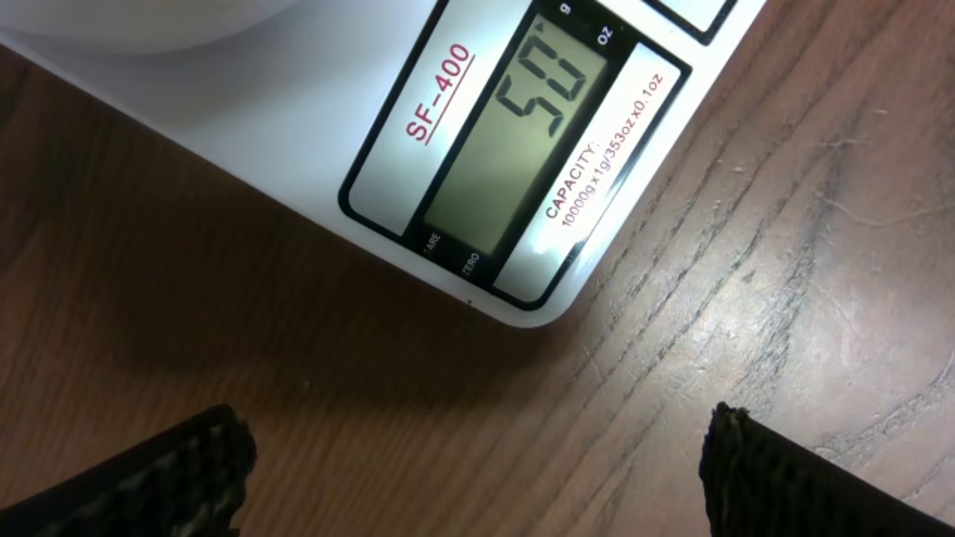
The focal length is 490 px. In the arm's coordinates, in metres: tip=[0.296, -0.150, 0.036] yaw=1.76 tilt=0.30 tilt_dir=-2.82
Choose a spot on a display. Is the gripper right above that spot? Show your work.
Display: pixel (555, 69)
Going straight down, the gripper lands at: (483, 356)
Error right in the picture ~ 0.016 m
Error up in the picture ~ 0.076 m
Picture right, in the arm's axes = (cos(yaw), sin(yaw)) = (cos(1.76), sin(1.76)) = (-0.188, 0.982)
Picture up, in the arm's axes = (-sin(yaw), cos(yaw)) = (-0.982, -0.188)
Move = error right * picture right + error up * picture up = 0.016 * (-0.188, 0.982) + 0.076 * (-0.982, -0.188) = (-0.078, 0.001) m
Target = tip + move = (0.296, -0.150) + (-0.078, 0.001) = (0.218, -0.149) m
Length of the move = sqrt((-0.078)**2 + 0.001**2) = 0.078 m
Lined up (within 0.02 m)? 0.078 >= 0.02, so no
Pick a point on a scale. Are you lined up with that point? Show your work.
Scale: pixel (458, 126)
Going straight down, the gripper lands at: (483, 356)
Error right in the picture ~ -0.006 m
Error up in the picture ~ 0.063 m
Picture right, in the arm's axes = (cos(yaw), sin(yaw)) = (cos(1.76), sin(1.76)) = (-0.188, 0.982)
Picture up, in the arm's axes = (-sin(yaw), cos(yaw)) = (-0.982, -0.188)
Move = error right * picture right + error up * picture up = -0.006 * (-0.188, 0.982) + 0.063 * (-0.982, -0.188) = (-0.061, -0.018) m
Target = tip + move = (0.296, -0.150) + (-0.061, -0.018) = (0.235, -0.168) m
Length of the move = sqrt((-0.061)**2 + (-0.018)**2) = 0.064 m
Lined up (within 0.02 m)? 0.064 >= 0.02, so no
